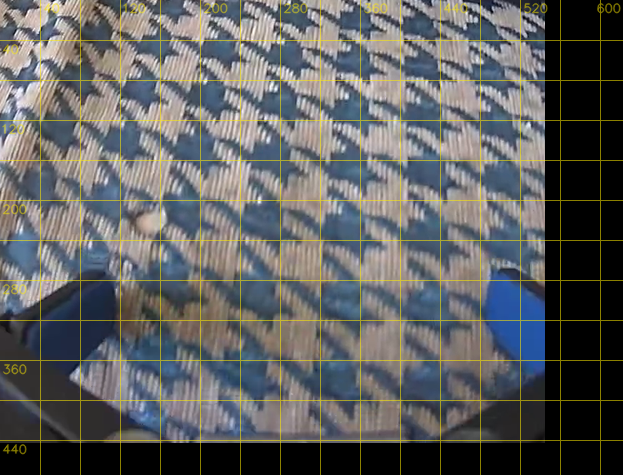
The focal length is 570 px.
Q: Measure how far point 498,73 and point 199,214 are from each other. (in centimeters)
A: 11.4
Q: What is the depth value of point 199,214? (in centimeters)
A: 16.7
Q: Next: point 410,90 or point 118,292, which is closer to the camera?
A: point 118,292
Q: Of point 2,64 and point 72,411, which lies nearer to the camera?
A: point 72,411
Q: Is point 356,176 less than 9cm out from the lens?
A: no
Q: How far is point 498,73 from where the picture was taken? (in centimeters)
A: 18.7
